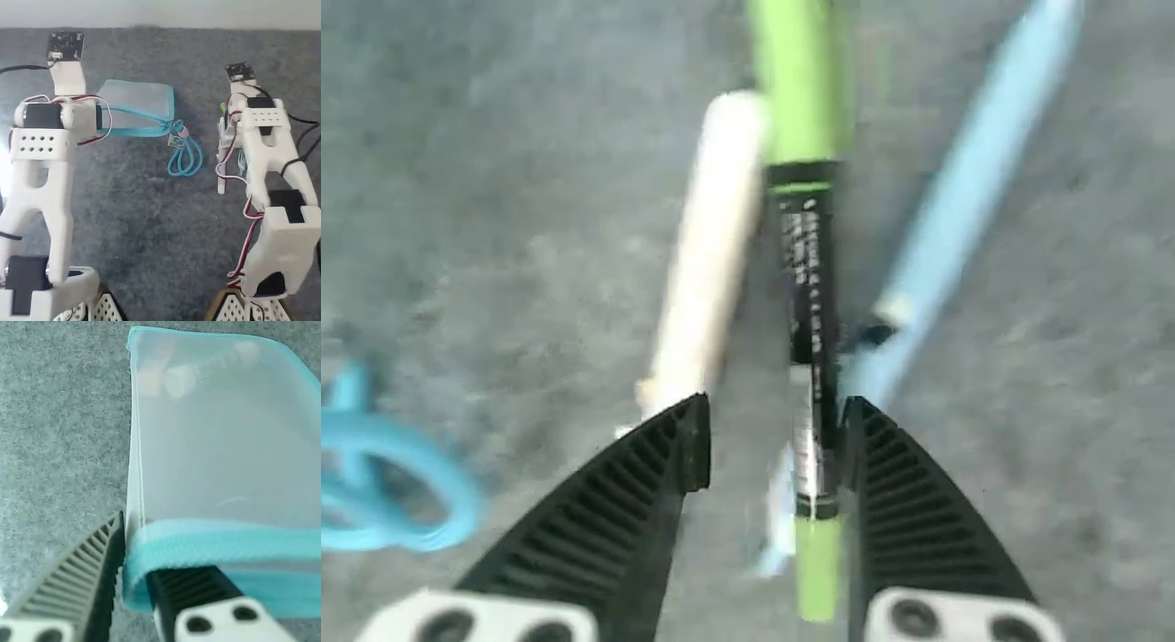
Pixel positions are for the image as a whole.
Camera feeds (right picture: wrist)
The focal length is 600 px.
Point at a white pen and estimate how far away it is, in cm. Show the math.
Location: (709, 241)
Opposite edges: (676, 248), (744, 266)
Apparent size = √((744 − 676)² + (266 − 248)²) = 70 px
Actual size ≈ 1.6 cm
Distance from the camera = focal length × actual size / apparent size = 600 × 1.6 / 70 = 13.7 cm
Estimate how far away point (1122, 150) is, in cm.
13.2
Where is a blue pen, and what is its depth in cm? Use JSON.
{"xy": [962, 201], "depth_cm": 12.8}
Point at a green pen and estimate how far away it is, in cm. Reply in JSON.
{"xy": [802, 268], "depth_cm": 12.7}
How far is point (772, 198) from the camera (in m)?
0.132
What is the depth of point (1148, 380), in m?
0.144
